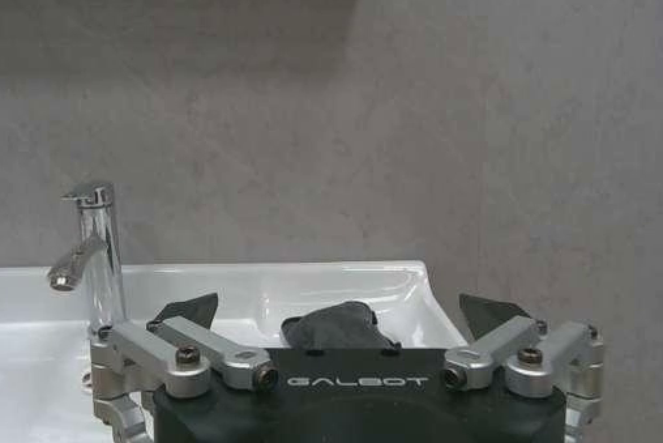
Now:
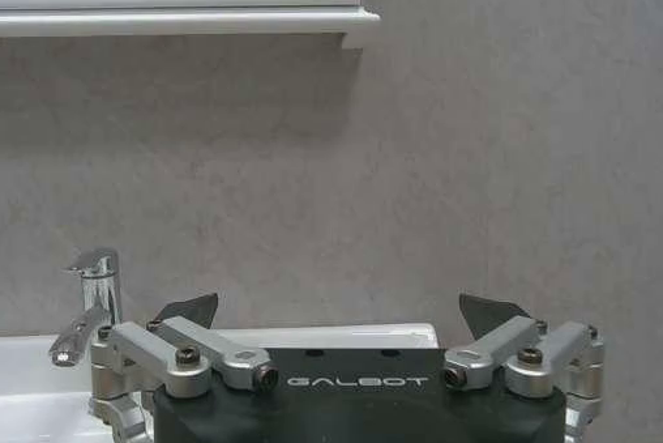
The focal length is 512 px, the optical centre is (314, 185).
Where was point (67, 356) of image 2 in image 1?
[65, 280]
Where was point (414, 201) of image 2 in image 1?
[409, 140]
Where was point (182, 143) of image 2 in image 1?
[177, 76]
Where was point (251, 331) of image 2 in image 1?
[245, 265]
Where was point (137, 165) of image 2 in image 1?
[132, 98]
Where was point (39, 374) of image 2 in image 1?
[39, 300]
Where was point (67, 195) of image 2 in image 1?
[61, 127]
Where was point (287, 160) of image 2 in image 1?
[283, 95]
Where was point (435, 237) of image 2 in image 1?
[429, 176]
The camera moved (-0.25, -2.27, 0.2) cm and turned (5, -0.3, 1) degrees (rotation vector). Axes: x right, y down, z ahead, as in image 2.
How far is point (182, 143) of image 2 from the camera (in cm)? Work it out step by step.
In image 1: (177, 76)
Lens distortion: small
With the camera's turn undone = (177, 76) rotated by (-5, 0.3, -1) degrees = (180, 124)
Shift in y = 124 − 143 = -19 px
Pixels from centre = 124 − 185 = -61 px
Depth = (focal length × move down − pixels from centre × move ahead) / shift = (512 × (-2.27) − (-61) × 0.2) / (-19) = (-1162.24 − (-12.2)) / (-19) = -1150.04 / (-19) = 60.5 cm
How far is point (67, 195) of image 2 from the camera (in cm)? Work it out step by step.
In image 1: (61, 127)
Lens distortion: small
With the camera's turn undone = (61, 127) rotated by (-5, 0.3, -1) degrees = (65, 176)
Shift in y = 176 − 195 = -19 px
Pixels from centre = 176 − 185 = -9 px
Depth = (focal length × move down − pixels from centre × move ahead) / shift = (512 × (-2.27) − (-9) × 0.2) / (-19) = (-1162.24 − (-1.8)) / (-19) = -1160.44 / (-19) = 61.1 cm
